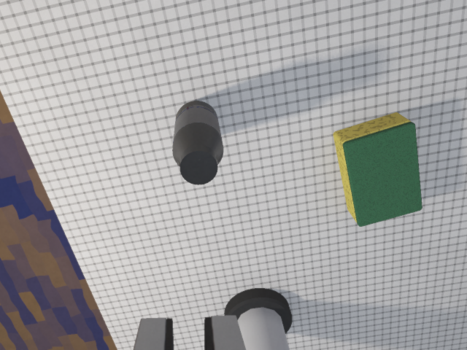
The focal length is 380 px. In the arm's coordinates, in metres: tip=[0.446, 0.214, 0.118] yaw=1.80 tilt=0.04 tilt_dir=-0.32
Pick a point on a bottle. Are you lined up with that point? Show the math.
Bottle: pixel (197, 142)
Spot straight below the gripper: (189, 130)
Gap right in the image: about 0.007 m
Gap up in the image: about -0.005 m
Image right, in the arm's axes = (cos(yaw), sin(yaw)) = (cos(1.80), sin(1.80)) = (-0.227, 0.974)
Image up, in the arm's axes = (-sin(yaw), cos(yaw)) = (-0.974, -0.227)
Move = gap right * image right + gap up * image up = 0.007 * (-0.227, 0.974) + (-0.005) * (-0.974, -0.227) = (0.003, 0.008) m
New position = tip + move = (0.446, 0.214) + (0.003, 0.008) = (0.449, 0.222) m
Length of the move = sqrt(0.003^2 + 0.008^2) = 0.009 m
Lined up (within 0.02 m)? 0.009 < 0.02, so yes
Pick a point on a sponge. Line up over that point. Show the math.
Sponge: pixel (379, 168)
Spot straight below the gripper: (189, 130)
Gap right in the image: about 0.193 m
Gap up in the image: about -0.059 m
Image right, in the arm's axes = (cos(yaw), sin(yaw)) = (cos(1.80), sin(1.80)) = (-0.227, 0.974)
Image up, in the arm's axes = (-sin(yaw), cos(yaw)) = (-0.974, -0.227)
Move = gap right * image right + gap up * image up = 0.193 * (-0.227, 0.974) + (-0.059) * (-0.974, -0.227) = (0.014, 0.201) m
New position = tip + move = (0.446, 0.214) + (0.014, 0.201) = (0.460, 0.415) m
Length of the move = sqrt(0.014^2 + 0.201^2) = 0.201 m
Lined up before moving (within 0.02 m)? 0.201 >= 0.02, so no
